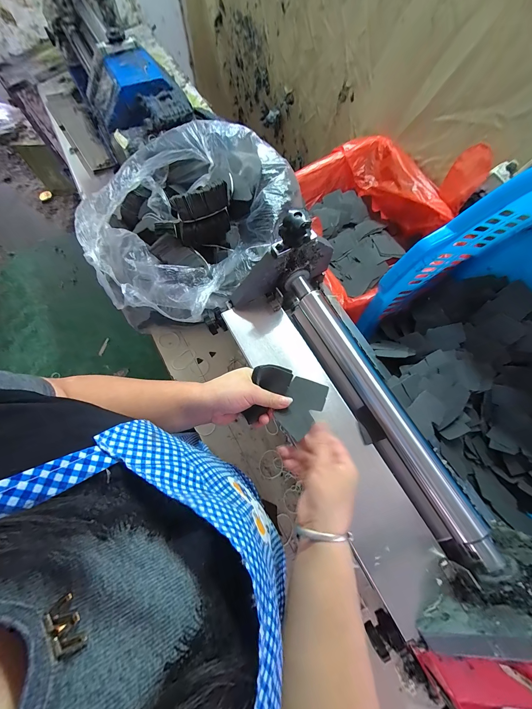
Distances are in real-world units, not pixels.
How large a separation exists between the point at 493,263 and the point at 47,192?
2.05 m

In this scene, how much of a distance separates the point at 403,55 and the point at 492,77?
0.19 meters

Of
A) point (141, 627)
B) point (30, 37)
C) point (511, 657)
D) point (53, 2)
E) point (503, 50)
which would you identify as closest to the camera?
point (141, 627)

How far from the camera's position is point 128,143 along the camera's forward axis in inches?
22.66

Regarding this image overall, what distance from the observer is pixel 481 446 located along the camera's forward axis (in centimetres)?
50.8

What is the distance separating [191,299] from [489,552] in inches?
20.93

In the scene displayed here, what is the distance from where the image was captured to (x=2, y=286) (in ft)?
4.43

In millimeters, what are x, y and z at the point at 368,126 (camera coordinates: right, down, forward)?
(246, -554, 660)

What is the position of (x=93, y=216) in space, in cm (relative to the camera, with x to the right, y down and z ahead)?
(-34.1, -27.3, 50.9)

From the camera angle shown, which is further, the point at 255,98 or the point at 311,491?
the point at 255,98

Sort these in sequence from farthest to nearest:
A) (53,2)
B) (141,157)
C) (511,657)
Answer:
1. (53,2)
2. (141,157)
3. (511,657)

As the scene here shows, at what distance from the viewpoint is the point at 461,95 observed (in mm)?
479

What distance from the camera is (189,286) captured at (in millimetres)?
485

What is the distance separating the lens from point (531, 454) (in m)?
0.48

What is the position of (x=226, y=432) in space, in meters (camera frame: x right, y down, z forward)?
(-0.090, 0.172, 0.585)

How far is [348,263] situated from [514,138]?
0.32 meters

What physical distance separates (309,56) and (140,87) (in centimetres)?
44.0

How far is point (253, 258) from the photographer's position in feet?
1.60

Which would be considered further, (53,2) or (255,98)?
(255,98)

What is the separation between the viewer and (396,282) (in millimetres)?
486

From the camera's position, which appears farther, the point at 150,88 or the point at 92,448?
the point at 150,88

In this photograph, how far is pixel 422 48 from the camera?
49.4cm

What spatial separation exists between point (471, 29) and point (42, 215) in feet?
6.39
